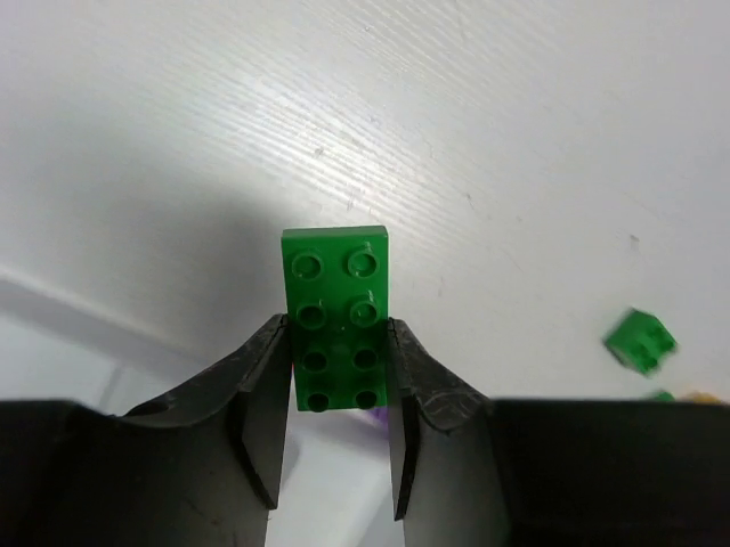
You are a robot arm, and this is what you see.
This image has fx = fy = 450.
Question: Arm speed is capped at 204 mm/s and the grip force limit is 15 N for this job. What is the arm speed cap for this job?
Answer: The arm speed is capped at 204 mm/s.

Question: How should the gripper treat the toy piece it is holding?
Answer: Keep a steady, moderate squeeze on its sides so the smooth plastic doesn't slip or twist.

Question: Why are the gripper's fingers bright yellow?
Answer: They aren't yellow; the gripper's fingers are black or dark grey.

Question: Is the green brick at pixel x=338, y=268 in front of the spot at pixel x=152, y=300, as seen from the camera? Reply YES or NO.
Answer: YES

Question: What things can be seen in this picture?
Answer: Toy bricks, black gripper fingers, pale surface

